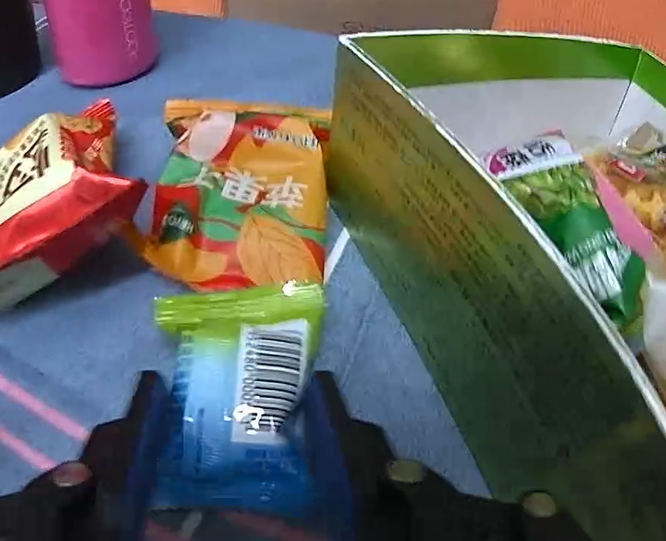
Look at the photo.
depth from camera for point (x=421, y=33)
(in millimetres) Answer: 149 millimeters
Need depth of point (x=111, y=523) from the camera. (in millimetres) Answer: 63 millimeters
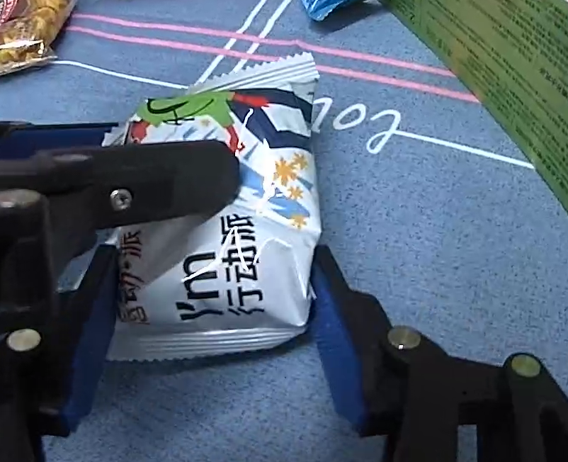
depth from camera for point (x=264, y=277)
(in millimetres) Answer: 111 millimeters
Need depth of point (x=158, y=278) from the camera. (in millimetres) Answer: 108 millimeters
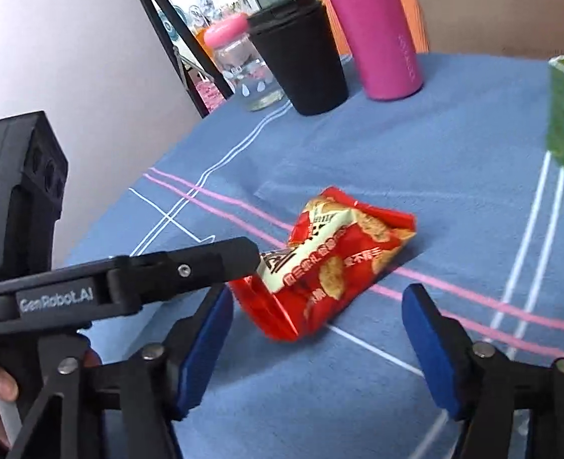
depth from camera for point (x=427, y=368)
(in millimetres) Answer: 84 millimeters
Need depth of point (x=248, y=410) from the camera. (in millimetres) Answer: 145 millimeters
